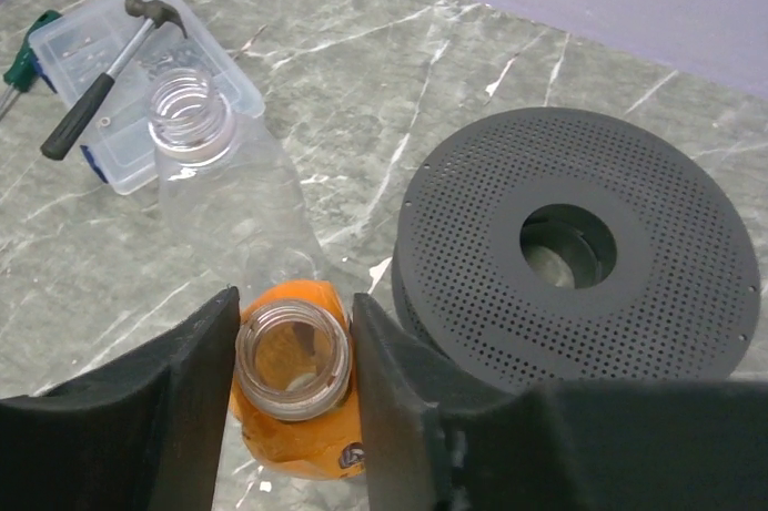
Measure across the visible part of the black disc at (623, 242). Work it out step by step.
True size ≈ 20.3 cm
Opposite edges: (394, 259), (747, 234)
Size in pixels = √((747 − 394)² + (259 − 234)²) = 354 px
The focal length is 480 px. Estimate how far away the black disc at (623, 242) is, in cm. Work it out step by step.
Depth = focal length × true size / size in pixels = 480 × 20.3 / 354 = 27.5 cm
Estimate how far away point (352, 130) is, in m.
0.408
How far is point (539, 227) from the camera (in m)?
0.314
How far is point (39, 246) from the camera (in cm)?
38.9
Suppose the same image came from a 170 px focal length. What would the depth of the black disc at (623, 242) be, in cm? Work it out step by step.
Depth = focal length × true size / size in pixels = 170 × 20.3 / 354 = 9.7 cm
